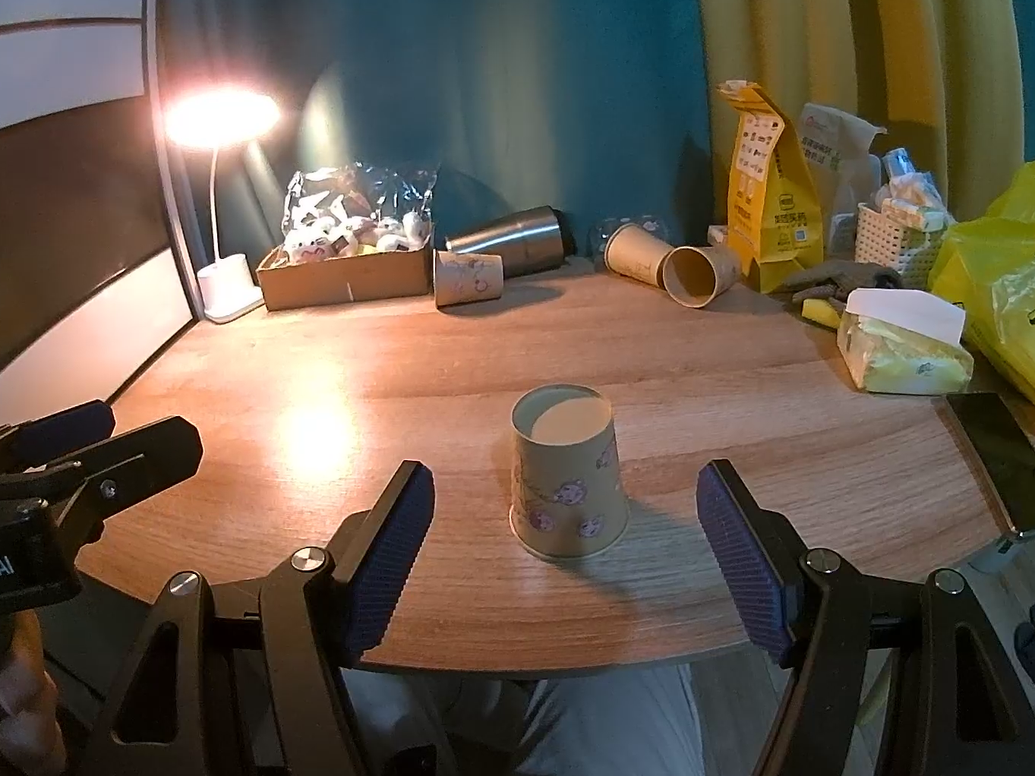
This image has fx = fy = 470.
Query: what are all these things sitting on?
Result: they're on a light brown wooden table with curtains behind it.
Query: To pick up the paper cup @ (569, 476), how wide is it across?
Result: 58 mm
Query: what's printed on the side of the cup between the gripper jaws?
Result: small pinkish-purple cartoon designs
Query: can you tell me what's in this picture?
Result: a gripper's open jaws are on either side of an upside-down paper cup on a table, with a lit lamp, more cups, a metal tumbler, bags and a pack of tissues around it.
